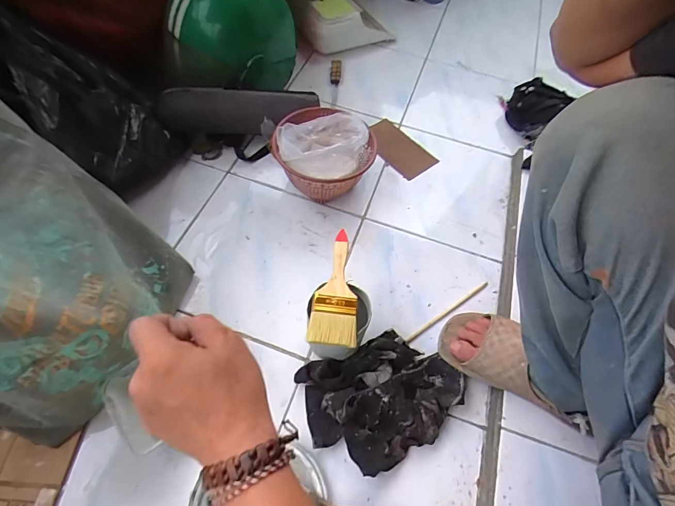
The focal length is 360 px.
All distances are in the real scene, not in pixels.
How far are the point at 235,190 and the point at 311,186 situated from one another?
0.182 meters

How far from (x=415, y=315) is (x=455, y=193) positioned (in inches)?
12.00

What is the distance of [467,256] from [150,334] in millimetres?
588

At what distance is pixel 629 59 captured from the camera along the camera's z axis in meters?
0.281

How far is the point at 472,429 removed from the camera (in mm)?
537

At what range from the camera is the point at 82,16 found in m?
0.698

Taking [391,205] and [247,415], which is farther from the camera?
[391,205]

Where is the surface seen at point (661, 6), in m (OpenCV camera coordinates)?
(0.234, -0.178, 0.259)

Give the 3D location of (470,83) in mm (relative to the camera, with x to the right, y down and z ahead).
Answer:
(398, -506, 1074)

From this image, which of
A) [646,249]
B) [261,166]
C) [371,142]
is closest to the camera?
[646,249]

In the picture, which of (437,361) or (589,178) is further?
(437,361)

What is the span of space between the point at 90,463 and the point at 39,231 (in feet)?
1.026

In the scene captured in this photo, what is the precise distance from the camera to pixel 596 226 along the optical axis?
273 mm

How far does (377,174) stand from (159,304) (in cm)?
49.7

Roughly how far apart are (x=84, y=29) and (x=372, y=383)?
85.9 centimetres

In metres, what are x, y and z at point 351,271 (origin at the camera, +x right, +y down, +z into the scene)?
(0.026, 0.033, 0.653)

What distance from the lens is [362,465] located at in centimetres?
47.4

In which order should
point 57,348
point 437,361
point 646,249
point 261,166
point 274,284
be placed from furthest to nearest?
point 261,166
point 274,284
point 437,361
point 57,348
point 646,249

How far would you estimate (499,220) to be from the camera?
2.419 ft

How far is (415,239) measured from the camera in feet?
2.322

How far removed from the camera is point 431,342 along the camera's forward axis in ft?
1.962

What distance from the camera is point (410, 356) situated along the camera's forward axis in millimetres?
561
